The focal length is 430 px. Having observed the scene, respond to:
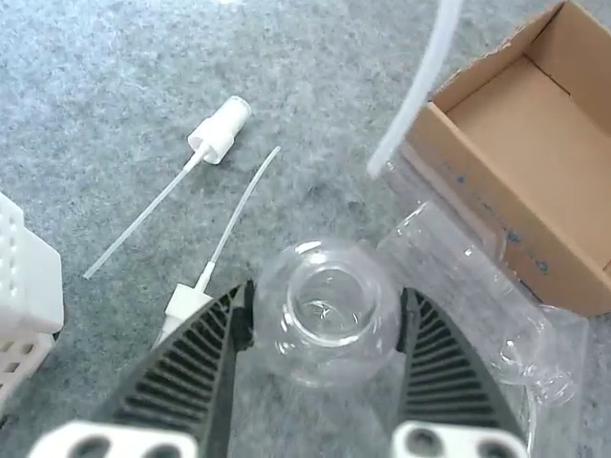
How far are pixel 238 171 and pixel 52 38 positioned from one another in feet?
0.520

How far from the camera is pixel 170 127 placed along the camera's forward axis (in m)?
0.279

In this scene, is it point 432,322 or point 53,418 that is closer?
point 432,322

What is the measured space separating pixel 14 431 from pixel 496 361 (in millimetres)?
256

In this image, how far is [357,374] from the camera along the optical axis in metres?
0.130

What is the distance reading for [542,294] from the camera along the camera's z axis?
266mm

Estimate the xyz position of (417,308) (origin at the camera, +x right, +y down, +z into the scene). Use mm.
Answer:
(29, 22, 122)

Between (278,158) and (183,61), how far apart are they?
98 mm

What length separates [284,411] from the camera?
0.228 m

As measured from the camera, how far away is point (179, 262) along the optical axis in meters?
0.249

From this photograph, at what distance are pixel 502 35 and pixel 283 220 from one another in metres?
0.251

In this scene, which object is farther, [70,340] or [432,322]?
[70,340]

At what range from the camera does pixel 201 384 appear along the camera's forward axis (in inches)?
3.61

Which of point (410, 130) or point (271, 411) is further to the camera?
point (410, 130)

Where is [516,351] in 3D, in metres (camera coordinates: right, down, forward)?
(0.116, 0.070, 0.249)

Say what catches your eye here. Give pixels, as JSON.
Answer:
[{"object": "clear bottle", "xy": [326, 330]}]

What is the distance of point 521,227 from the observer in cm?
24.8

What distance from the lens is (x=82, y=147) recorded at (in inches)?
10.46
